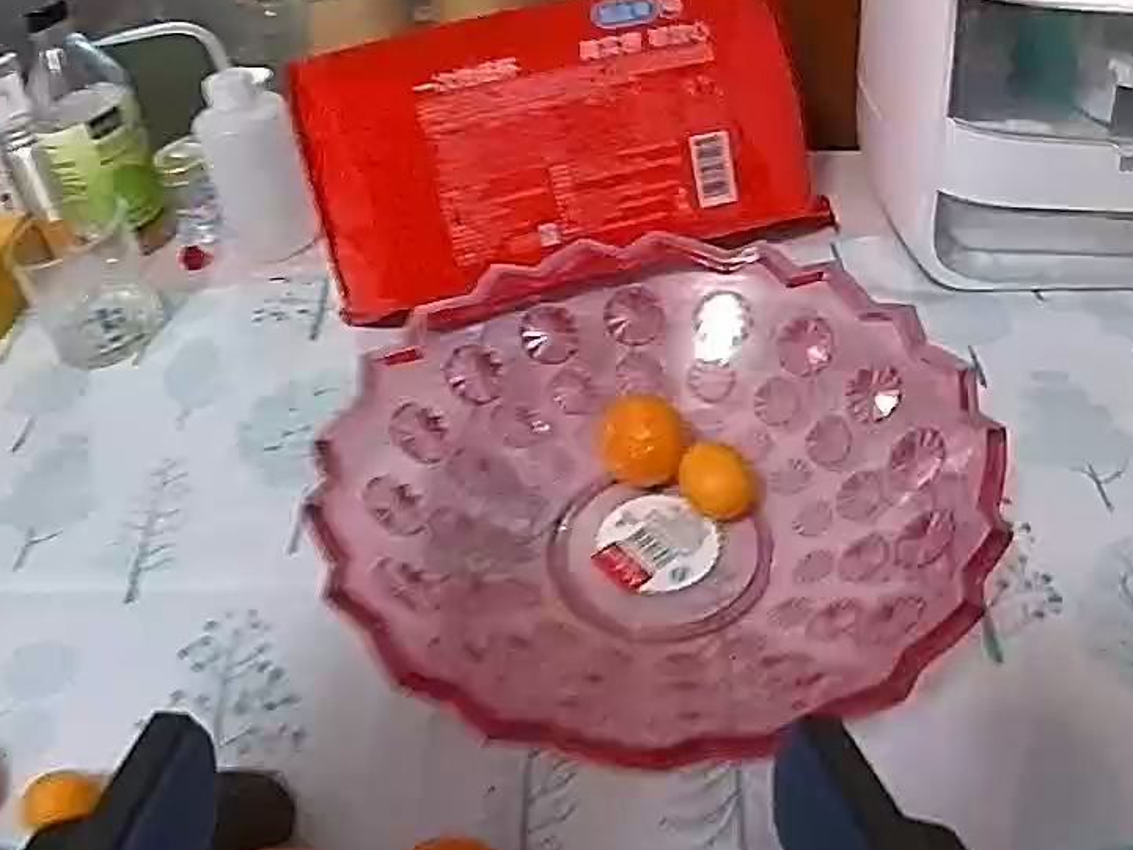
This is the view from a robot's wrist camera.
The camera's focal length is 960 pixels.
To place the round label located at [651, 542] at the pink bowl located at [459, 506], which direction across the image would it travel, left or right?
Answer: left
Is the round label located at [651, 542] under 7 centimetres across? Return a boolean.
Answer: true
